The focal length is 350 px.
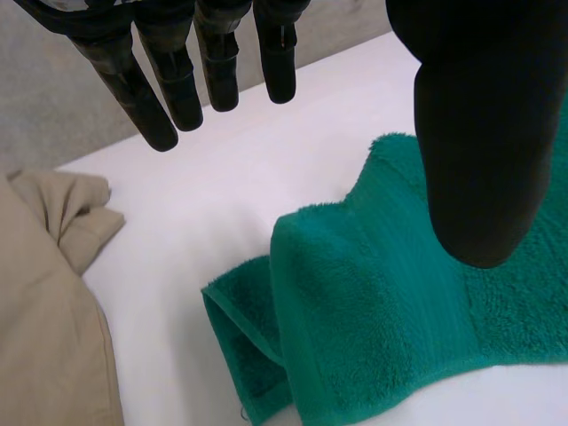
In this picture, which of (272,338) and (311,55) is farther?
(311,55)

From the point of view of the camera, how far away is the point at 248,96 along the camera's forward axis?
2.037 feet

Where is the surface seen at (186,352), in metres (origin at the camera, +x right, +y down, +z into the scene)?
(-0.068, 0.095, 0.240)

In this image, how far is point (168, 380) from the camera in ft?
0.74

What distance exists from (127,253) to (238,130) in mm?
248

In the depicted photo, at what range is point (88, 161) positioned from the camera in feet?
1.88

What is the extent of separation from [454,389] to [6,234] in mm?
340

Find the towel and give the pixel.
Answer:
(382, 302)

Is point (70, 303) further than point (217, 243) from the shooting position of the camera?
No

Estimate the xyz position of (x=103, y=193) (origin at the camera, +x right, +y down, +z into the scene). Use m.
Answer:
(-0.218, -0.028, 0.417)

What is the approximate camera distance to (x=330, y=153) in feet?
1.30

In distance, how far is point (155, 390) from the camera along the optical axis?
224 mm

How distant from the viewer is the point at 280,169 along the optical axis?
39.4 cm

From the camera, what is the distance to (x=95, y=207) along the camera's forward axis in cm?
39.0

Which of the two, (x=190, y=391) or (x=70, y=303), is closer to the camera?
(x=190, y=391)

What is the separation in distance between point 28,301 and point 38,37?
1.420 feet

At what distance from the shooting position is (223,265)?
29.8 centimetres

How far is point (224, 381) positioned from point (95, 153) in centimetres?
51.4
